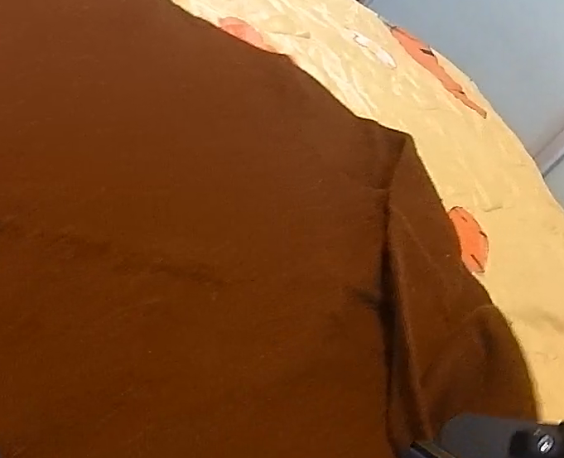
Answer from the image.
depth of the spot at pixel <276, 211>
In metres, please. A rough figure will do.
approximately 0.28 metres
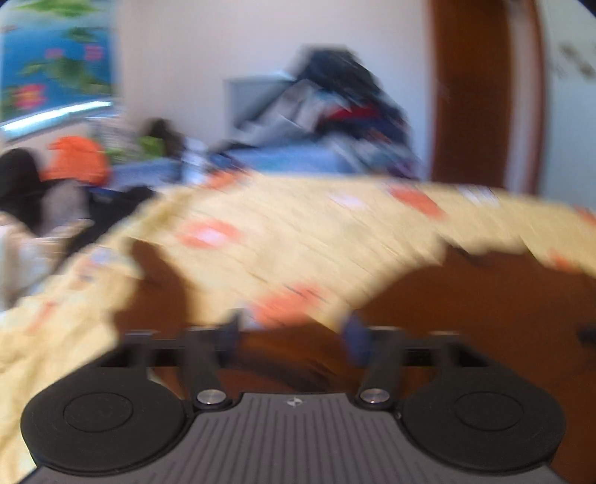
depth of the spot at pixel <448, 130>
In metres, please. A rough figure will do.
approximately 1.99 metres
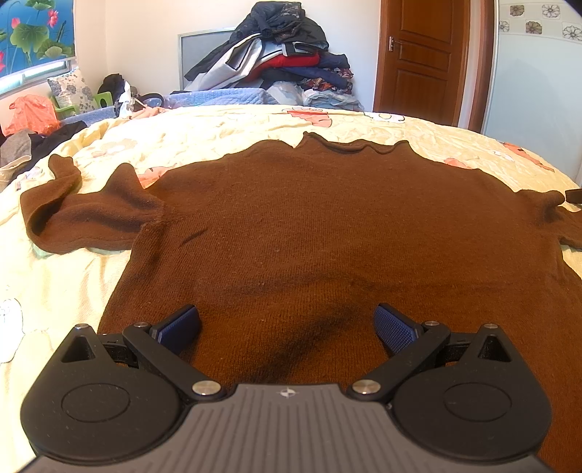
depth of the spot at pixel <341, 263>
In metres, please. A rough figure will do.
approximately 0.17 metres
